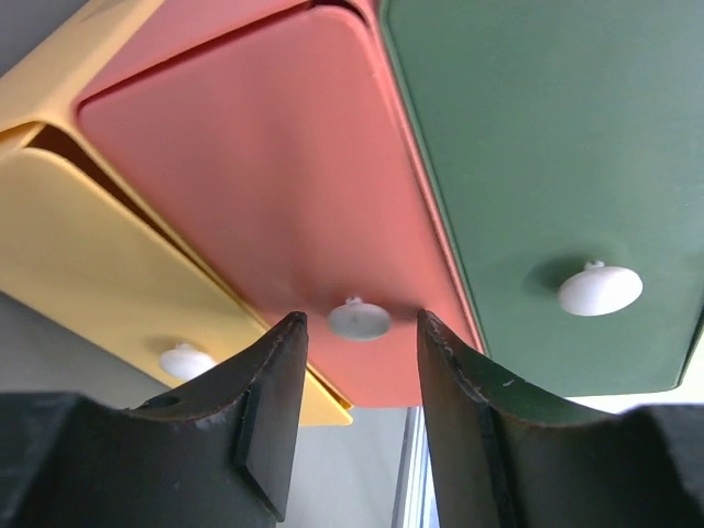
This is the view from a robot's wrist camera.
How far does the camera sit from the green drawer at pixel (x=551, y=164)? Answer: around 9.4 cm
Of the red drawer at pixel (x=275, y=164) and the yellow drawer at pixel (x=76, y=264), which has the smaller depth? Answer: the red drawer
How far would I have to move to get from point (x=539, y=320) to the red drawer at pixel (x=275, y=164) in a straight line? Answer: around 9.9 cm
